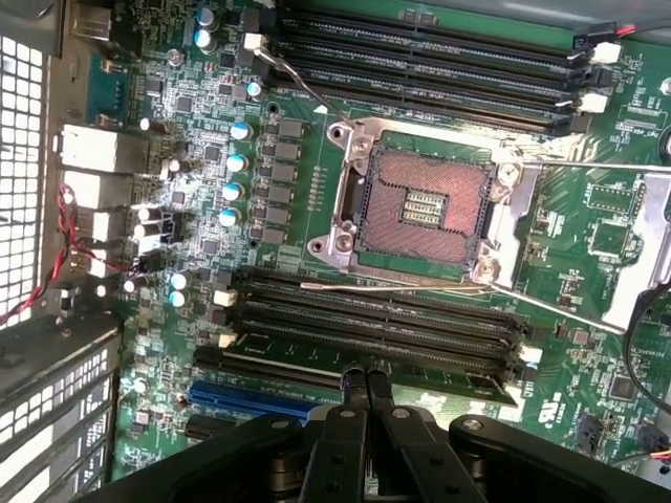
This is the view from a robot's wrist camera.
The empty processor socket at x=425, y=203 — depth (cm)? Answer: 20.0 cm
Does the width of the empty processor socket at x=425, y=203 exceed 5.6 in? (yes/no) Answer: No
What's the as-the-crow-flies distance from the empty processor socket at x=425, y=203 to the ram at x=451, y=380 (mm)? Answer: 85 mm
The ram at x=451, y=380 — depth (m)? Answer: 0.195 m
